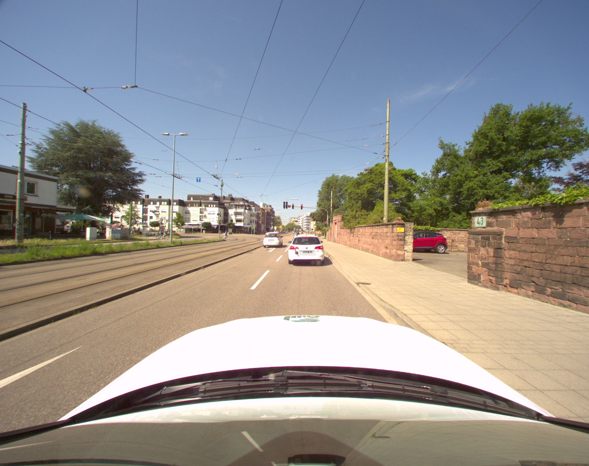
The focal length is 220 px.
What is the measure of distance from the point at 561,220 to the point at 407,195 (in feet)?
114

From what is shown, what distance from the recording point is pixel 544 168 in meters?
27.2

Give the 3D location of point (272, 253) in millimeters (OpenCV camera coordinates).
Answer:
(-1949, 1606, 16180)

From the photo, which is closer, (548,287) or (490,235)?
(548,287)

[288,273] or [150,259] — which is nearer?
[288,273]

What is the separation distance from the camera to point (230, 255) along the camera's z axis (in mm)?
14158

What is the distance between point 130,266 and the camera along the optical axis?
922cm

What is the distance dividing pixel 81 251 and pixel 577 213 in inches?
712

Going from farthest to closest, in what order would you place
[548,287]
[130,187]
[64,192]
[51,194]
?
[130,187] → [64,192] → [51,194] → [548,287]

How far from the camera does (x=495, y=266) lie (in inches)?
223

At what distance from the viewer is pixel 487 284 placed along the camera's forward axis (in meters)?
5.89

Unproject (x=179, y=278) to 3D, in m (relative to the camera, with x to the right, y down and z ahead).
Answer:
(-4.16, 1.59, 7.69)

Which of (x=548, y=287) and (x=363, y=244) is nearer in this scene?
(x=548, y=287)

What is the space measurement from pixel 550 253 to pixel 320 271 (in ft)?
20.4

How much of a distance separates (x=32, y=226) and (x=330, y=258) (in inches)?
1363

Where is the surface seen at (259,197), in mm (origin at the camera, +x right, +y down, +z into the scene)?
(-4684, -4048, 26401)

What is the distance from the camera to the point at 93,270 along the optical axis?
8.22 m

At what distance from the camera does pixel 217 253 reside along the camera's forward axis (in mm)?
15444

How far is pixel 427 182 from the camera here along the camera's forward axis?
33.8 metres

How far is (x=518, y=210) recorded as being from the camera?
516 centimetres

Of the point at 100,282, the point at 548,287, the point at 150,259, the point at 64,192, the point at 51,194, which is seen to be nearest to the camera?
the point at 548,287

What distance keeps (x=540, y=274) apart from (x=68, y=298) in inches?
401

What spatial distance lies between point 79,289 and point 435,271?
11370 millimetres
